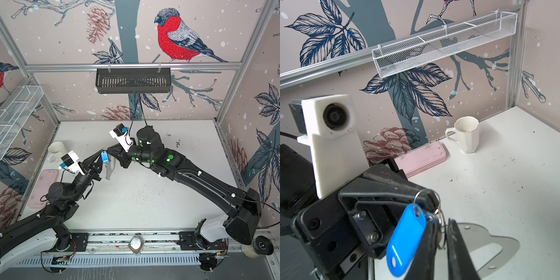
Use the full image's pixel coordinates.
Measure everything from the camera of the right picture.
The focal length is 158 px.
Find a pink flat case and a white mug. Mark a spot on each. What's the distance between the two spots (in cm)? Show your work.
Pink flat case: at (424, 157), depth ≈ 58.8 cm
White mug: at (467, 134), depth ≈ 51.9 cm
Gap across the image ≈ 17.0 cm
Depth gap = 58.8 - 51.9 = 6.9 cm
Straight-line distance = √(gap across the image² + depth gap²) = √(17.0² + 6.9²) = 18.3 cm
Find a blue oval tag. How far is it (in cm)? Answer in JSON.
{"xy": [406, 239], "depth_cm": 9.2}
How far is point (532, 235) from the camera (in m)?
0.38
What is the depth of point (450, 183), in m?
0.52
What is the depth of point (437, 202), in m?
0.11
